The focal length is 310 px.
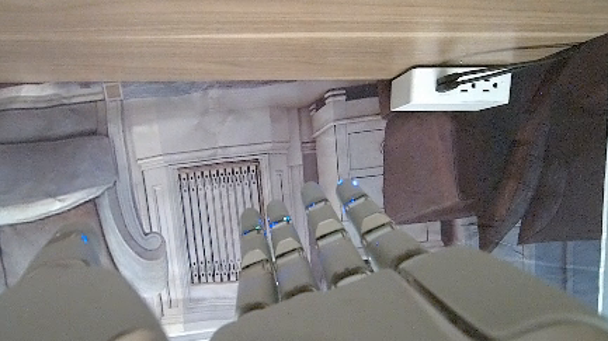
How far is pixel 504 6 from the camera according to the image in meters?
0.32

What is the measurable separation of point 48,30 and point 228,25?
0.573ft

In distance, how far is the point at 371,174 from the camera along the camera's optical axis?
53.3 cm

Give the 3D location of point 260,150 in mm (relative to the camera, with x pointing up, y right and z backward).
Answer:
(28, -74, -510)

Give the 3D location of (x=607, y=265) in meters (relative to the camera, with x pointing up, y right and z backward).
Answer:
(-0.156, 0.506, -0.609)

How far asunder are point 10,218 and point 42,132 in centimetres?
13.6

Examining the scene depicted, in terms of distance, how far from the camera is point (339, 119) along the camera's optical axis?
52.5 centimetres

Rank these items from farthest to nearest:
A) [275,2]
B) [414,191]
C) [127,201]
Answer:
[414,191] > [127,201] > [275,2]

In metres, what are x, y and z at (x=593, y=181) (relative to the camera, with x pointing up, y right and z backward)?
(-0.024, 0.463, -0.597)

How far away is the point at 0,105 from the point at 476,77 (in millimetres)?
687

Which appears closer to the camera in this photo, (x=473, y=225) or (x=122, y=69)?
(x=122, y=69)

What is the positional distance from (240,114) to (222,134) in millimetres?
41

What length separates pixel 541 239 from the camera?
0.61 meters

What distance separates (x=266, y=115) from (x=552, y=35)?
34.7 cm

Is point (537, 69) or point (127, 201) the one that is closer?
point (127, 201)

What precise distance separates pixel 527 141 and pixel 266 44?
483 mm

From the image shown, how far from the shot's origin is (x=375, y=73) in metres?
0.50

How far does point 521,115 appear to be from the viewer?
0.60m

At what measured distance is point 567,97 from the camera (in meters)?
0.59

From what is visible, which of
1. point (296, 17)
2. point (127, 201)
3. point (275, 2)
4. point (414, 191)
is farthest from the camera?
point (414, 191)

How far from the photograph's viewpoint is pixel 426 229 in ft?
1.81

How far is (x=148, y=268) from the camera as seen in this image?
474 mm

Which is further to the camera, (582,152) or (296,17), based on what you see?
(582,152)
